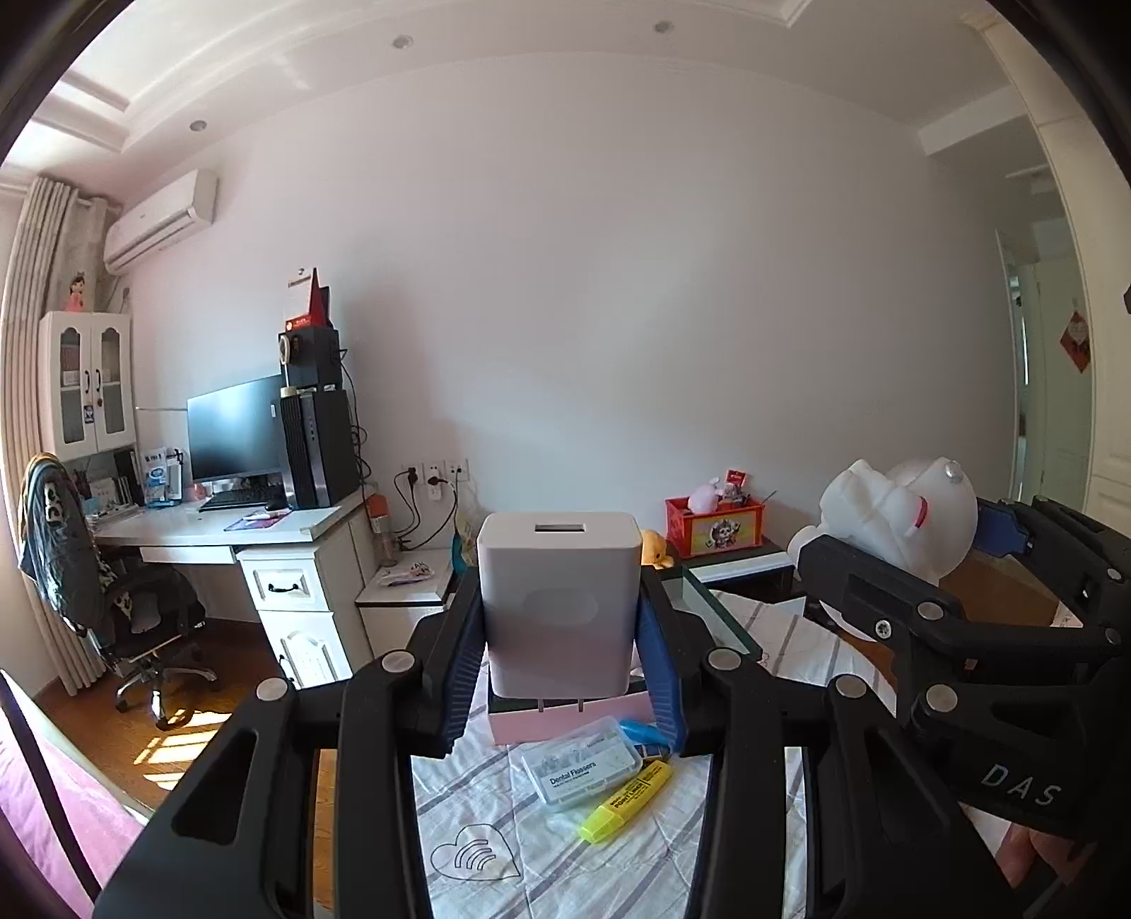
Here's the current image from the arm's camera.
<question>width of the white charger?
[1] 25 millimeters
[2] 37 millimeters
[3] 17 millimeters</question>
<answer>[2] 37 millimeters</answer>
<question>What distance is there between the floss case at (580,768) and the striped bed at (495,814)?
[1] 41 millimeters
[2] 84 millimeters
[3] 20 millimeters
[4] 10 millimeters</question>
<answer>[2] 84 millimeters</answer>
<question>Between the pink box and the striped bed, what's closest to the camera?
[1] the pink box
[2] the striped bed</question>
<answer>[2] the striped bed</answer>
